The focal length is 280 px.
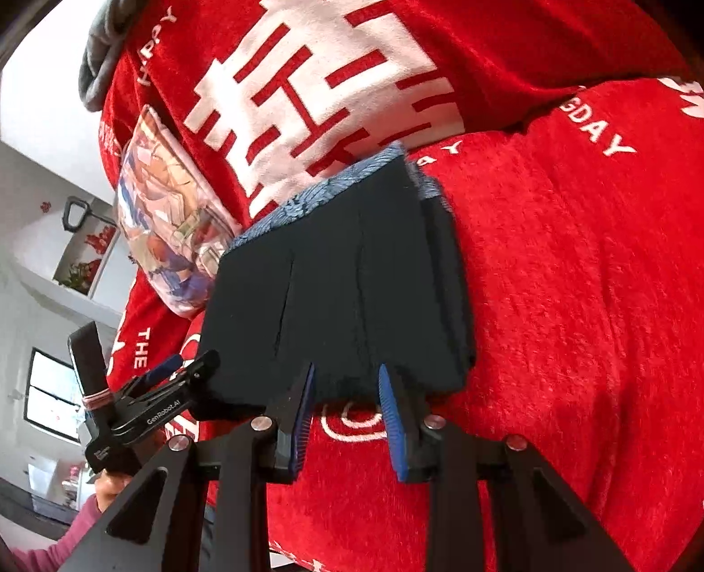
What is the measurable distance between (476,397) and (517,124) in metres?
0.336

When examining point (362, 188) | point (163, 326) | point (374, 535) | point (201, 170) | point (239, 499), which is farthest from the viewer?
point (163, 326)

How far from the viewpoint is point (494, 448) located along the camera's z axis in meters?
0.063

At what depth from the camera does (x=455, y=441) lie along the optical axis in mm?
65

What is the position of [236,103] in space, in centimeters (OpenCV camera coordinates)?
(-17.0, -27.7, 32.5)

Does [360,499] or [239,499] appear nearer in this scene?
[239,499]

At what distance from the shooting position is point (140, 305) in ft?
1.899

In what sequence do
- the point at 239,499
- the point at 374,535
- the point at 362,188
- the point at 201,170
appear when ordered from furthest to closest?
the point at 201,170 → the point at 362,188 → the point at 374,535 → the point at 239,499

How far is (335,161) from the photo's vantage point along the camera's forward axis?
1.205 ft

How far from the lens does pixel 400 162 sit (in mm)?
198

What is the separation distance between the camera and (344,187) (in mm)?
231

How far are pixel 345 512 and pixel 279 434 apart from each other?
0.507ft

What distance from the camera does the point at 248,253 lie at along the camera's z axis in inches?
10.75

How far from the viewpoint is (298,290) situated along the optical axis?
204 millimetres

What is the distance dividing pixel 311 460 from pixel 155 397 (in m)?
0.141

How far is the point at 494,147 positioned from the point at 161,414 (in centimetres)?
43.3

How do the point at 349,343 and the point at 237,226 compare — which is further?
the point at 237,226

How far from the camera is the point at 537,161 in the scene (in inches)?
8.87

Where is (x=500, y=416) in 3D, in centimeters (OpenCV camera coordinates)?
(9.1, 7.8, 13.7)

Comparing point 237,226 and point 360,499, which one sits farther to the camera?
point 237,226

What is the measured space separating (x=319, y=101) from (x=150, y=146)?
29.3 centimetres

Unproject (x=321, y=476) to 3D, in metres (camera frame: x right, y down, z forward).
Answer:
(-0.023, 0.152, 0.184)

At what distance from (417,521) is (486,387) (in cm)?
10.0
